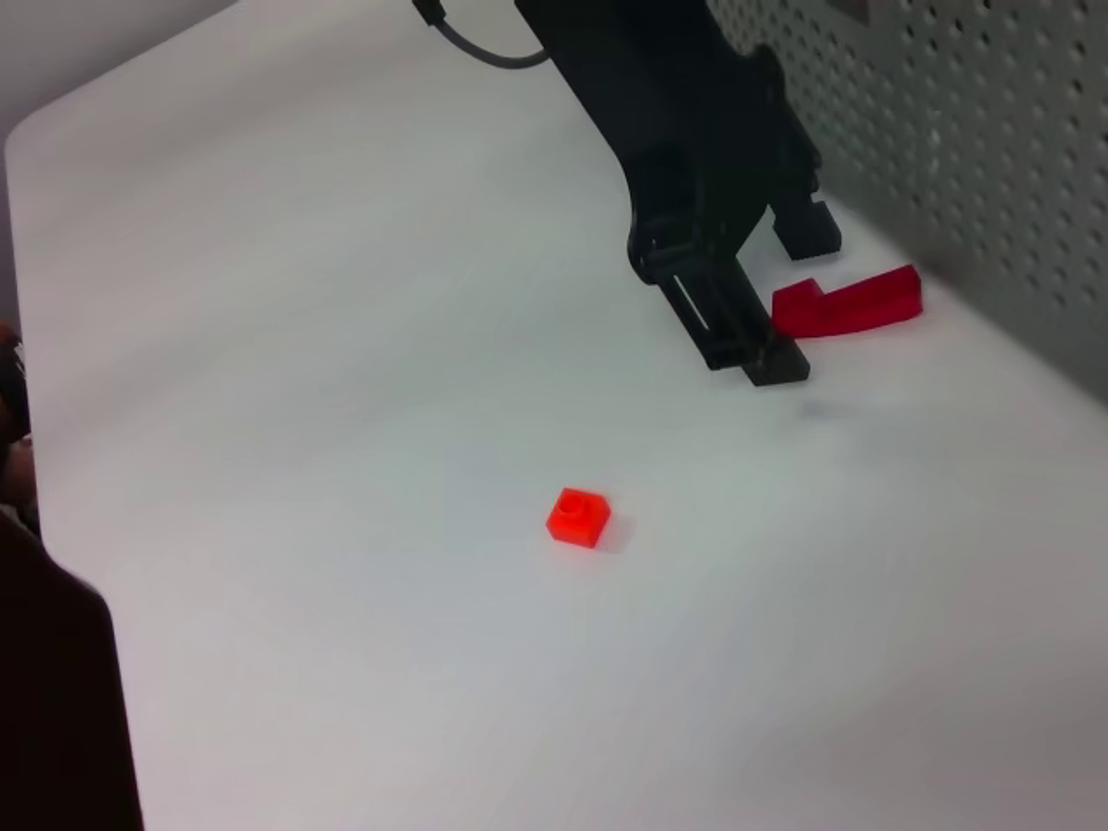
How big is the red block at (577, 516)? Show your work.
Physical size ≈ 1.9 cm
Edges: (550, 510), (606, 524)
Size in the image = sqrt((606 - 550)^2 + (524 - 510)^2) = 58 px
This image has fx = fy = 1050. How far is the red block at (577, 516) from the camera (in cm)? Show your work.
Depth = focal length * physical size / size in the image = 1050 * 1.9 / 58 = 34.4 cm
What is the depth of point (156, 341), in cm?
49.7
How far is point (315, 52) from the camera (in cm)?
62.3
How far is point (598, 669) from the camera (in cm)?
32.0
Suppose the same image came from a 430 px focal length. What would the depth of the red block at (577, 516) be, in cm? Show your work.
Depth = focal length * physical size / size in the image = 430 * 1.9 / 58 = 14.1 cm
